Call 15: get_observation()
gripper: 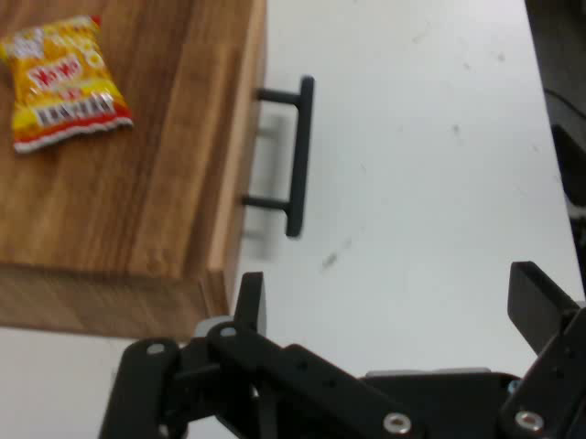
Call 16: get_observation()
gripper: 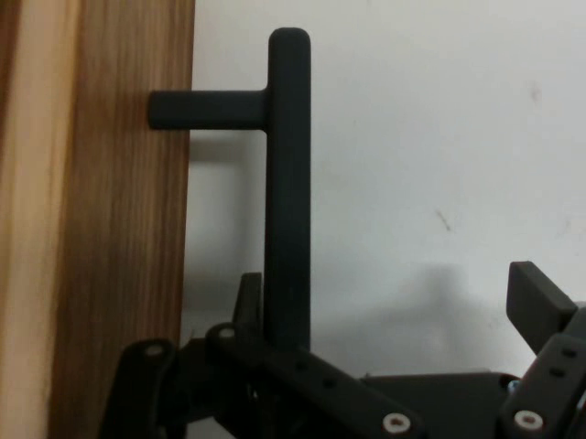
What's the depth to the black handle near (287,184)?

0.159 meters

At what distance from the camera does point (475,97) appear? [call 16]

0.220 meters

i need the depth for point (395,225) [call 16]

0.212 meters

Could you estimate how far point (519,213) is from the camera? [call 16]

0.209 meters

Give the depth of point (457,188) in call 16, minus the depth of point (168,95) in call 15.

-0.212 meters

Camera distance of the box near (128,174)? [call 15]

0.385 meters

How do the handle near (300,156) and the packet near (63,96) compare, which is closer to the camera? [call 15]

The packet

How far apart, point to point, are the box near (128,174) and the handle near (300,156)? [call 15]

0.166 meters

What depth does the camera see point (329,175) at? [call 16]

0.219 meters

